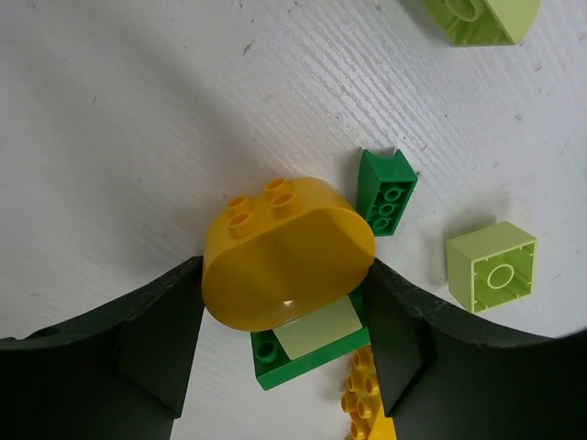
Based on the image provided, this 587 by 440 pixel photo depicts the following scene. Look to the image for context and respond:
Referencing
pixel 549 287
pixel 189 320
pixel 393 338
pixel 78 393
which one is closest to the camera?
pixel 78 393

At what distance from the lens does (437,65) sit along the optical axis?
0.442 feet

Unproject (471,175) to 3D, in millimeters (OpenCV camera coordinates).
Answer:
(78, -22, 159)

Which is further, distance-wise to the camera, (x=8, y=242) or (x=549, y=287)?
(x=549, y=287)

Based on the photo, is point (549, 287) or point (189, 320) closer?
point (189, 320)

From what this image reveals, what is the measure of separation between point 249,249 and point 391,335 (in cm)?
5.1

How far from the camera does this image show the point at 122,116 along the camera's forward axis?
0.397 ft

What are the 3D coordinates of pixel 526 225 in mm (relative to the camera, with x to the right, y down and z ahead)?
(115, 0, 178)

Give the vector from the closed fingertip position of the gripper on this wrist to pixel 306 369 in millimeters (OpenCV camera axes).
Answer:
(10, 46, 3)

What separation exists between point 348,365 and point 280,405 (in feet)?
0.144

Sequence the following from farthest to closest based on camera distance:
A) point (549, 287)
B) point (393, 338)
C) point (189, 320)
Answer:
point (549, 287) > point (189, 320) > point (393, 338)

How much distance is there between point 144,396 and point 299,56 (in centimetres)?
11.4

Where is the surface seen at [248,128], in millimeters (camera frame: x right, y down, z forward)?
(-18, -35, 131)

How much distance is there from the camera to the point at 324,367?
19.1 centimetres

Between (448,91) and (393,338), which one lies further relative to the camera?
(448,91)

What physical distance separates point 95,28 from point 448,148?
13.5cm

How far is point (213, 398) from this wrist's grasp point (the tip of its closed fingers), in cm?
9.0

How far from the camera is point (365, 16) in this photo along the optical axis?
0.123 metres

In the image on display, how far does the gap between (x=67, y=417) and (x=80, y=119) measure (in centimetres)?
9.5

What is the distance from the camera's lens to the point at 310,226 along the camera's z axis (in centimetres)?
11.7

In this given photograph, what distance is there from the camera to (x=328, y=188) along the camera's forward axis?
0.137 meters

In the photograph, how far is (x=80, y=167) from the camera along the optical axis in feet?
0.411

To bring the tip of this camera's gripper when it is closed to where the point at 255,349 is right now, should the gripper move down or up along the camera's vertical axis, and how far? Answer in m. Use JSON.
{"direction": "down", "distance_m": 0.036}

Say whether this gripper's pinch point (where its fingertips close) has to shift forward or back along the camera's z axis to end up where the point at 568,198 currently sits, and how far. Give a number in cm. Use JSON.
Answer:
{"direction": "forward", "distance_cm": 2.6}

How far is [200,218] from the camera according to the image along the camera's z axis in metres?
0.142

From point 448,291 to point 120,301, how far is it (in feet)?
0.512

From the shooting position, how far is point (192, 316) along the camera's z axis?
127 mm
